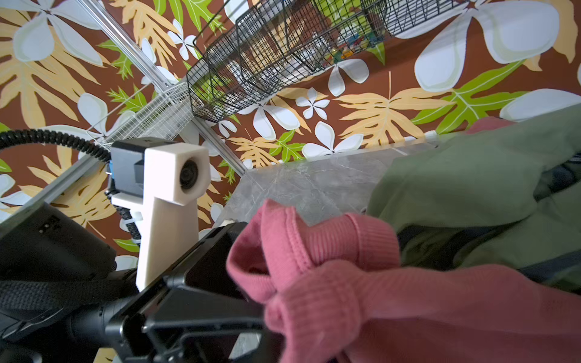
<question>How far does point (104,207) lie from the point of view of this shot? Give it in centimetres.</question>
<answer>~58.9 cm</answer>
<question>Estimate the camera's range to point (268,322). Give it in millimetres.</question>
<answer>~64 mm</answer>
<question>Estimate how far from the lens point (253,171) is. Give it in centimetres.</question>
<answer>~88.0 cm</answer>
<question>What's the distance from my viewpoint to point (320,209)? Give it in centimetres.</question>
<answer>~53.1 cm</answer>
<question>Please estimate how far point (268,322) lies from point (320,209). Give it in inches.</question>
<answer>~18.7 in</answer>
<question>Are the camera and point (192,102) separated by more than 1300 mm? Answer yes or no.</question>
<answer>no</answer>
